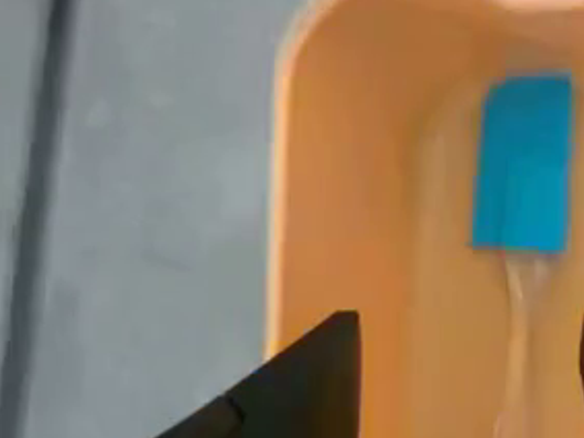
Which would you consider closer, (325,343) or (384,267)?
(325,343)

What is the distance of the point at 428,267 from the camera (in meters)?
0.228

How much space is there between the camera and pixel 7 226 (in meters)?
1.588

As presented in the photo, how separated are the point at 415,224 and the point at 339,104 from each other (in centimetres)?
6.5

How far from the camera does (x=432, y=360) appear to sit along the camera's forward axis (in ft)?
0.742

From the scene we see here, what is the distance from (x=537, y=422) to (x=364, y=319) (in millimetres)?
70

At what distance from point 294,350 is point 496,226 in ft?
0.474

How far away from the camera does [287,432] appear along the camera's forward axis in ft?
0.220

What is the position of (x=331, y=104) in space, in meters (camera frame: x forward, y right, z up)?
(0.177, 0.011, 0.030)

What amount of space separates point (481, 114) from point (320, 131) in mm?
73

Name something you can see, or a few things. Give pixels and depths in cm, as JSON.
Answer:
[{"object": "orange tub", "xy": [366, 114], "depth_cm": 19.2}, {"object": "blue spatula", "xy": [523, 160], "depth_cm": 21.2}]

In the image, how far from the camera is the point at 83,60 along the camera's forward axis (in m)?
1.407

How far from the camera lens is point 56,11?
145.1cm

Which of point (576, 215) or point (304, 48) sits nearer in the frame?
point (304, 48)

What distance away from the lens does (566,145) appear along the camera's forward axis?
0.673 ft

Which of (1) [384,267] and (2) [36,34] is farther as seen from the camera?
(2) [36,34]

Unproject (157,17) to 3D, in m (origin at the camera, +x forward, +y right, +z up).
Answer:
(1.277, -0.236, 0.366)

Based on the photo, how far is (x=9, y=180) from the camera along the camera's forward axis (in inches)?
62.51
